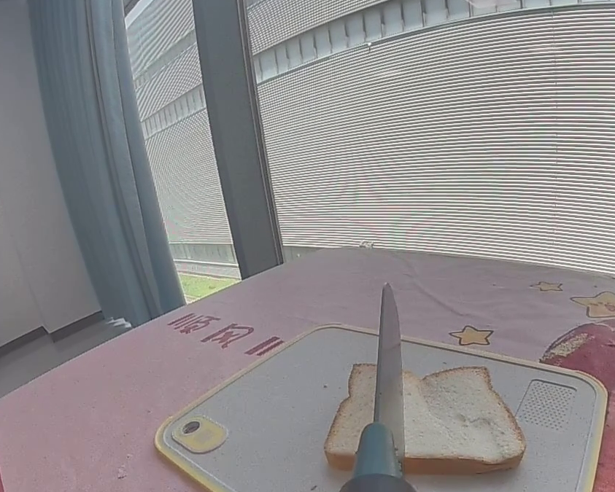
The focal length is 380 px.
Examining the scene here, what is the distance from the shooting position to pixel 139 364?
1.183ft

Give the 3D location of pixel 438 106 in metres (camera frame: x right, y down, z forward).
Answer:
(0.322, -0.377, 0.966)

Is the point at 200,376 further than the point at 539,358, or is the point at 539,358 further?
the point at 200,376

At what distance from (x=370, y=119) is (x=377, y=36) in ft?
0.77

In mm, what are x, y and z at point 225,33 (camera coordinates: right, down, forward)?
(-301, -762, 1346)

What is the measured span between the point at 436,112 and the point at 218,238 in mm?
1218

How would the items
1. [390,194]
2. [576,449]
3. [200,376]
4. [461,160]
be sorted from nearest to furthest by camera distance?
[576,449] < [200,376] < [461,160] < [390,194]

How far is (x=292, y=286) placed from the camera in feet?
1.70

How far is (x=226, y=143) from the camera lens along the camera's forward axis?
1.39 meters

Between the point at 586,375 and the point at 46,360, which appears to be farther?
the point at 46,360

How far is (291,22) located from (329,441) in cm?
136.0

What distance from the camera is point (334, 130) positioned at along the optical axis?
1.23 meters

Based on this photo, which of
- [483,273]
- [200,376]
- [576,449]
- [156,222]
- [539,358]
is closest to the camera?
[576,449]

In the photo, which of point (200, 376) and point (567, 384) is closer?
point (567, 384)

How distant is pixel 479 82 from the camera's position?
2.855 feet

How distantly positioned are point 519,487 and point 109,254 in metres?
2.30

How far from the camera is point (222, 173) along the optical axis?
1431mm

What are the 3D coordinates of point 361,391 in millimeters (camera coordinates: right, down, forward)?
(30, 84, 211)

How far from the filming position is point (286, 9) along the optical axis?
1.25m

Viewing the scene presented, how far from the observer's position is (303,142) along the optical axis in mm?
1349

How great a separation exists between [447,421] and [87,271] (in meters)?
3.22

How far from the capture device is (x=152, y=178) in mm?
1839

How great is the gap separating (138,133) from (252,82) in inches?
27.59
